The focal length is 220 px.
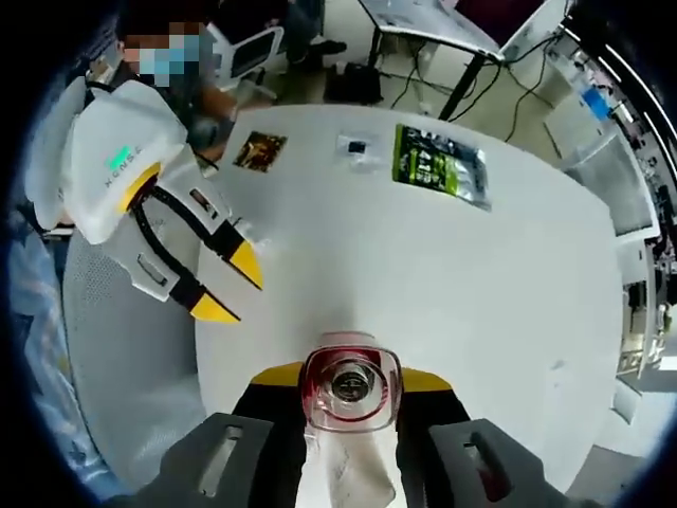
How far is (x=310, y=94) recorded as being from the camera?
112.8 cm

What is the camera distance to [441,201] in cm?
27.8

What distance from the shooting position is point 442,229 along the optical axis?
10.69 inches

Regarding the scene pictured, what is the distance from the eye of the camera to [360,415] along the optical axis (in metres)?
0.073

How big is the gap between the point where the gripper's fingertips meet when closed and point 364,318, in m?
0.116

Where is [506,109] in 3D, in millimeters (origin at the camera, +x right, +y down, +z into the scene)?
(1528, -1552, 1422)

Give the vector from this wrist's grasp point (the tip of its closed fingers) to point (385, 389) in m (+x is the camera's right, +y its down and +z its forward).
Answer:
(0.002, -0.006, -0.049)

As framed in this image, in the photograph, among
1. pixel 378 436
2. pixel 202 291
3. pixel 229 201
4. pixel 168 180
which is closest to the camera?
pixel 168 180

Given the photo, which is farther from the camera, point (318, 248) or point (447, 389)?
point (318, 248)

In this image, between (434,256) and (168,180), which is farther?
(434,256)

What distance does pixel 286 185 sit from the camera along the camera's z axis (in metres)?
0.262

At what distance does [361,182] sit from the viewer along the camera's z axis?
0.890 feet

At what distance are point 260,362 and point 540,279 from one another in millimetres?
434

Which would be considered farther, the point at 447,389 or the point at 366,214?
the point at 366,214

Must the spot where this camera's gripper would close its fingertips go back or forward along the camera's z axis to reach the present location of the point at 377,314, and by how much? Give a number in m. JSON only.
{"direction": "forward", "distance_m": 0.118}

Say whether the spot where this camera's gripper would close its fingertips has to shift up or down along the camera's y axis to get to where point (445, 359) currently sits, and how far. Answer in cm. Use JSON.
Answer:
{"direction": "down", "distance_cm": 6.2}

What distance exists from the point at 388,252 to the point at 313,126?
21.7 cm

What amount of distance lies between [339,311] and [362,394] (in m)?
0.167

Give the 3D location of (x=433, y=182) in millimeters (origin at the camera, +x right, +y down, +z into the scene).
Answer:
(111, -114, 282)

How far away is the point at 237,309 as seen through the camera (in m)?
0.231

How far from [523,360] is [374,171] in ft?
1.199

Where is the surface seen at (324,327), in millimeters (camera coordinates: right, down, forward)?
(-31, 69, 238)

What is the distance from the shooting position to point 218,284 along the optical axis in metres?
0.233

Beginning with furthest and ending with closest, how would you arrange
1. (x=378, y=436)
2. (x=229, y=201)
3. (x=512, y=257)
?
1. (x=512, y=257)
2. (x=229, y=201)
3. (x=378, y=436)

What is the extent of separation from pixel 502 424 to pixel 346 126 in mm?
538

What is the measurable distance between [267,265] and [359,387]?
19.9 centimetres

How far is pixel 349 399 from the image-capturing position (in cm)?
7.6
